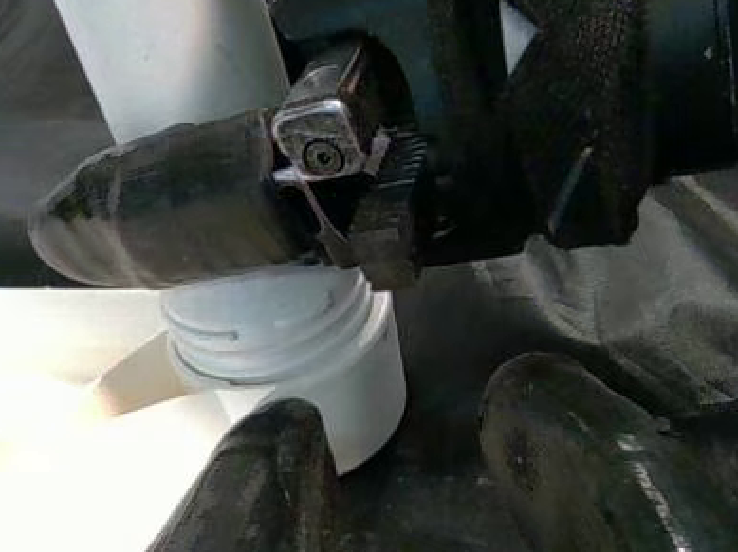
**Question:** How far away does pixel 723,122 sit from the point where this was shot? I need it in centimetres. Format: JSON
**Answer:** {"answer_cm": 10.4}

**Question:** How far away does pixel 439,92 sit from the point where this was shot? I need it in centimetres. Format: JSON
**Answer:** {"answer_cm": 10.7}

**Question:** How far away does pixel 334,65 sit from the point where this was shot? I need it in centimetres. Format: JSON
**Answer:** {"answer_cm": 10.8}

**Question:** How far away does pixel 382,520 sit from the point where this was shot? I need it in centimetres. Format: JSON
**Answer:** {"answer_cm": 17.1}

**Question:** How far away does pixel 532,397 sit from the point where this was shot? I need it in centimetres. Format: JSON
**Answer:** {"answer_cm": 8.6}

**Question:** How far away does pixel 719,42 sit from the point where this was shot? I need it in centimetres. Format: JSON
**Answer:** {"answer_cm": 9.9}

